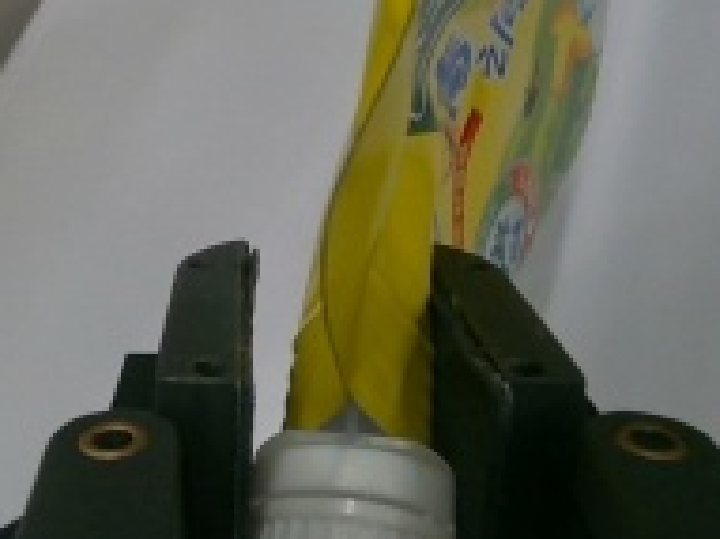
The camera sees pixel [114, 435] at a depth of 7.3 cm.
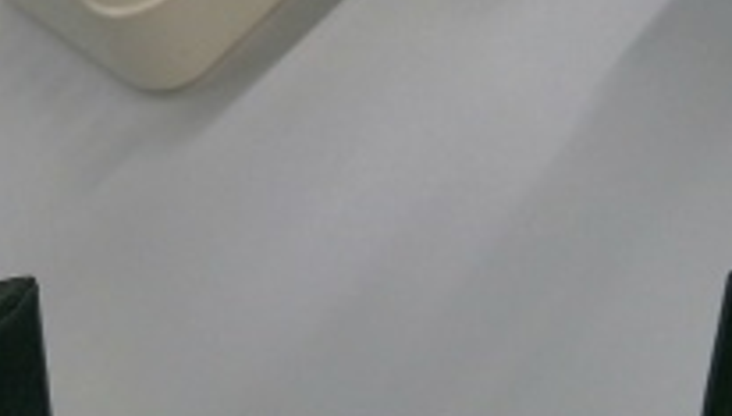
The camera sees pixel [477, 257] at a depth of 24.1 cm.
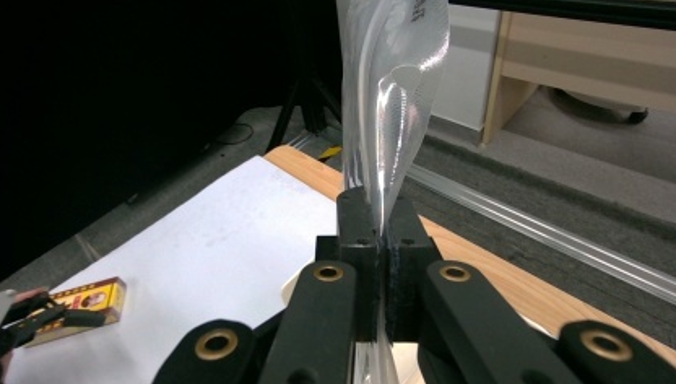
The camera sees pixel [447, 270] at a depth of 7.3 cm.
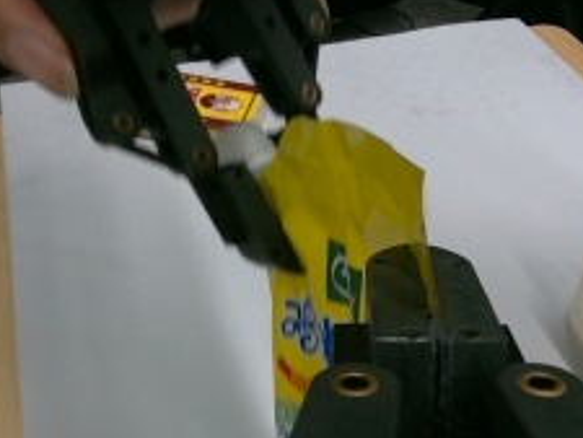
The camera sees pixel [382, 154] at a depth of 12.4 cm.
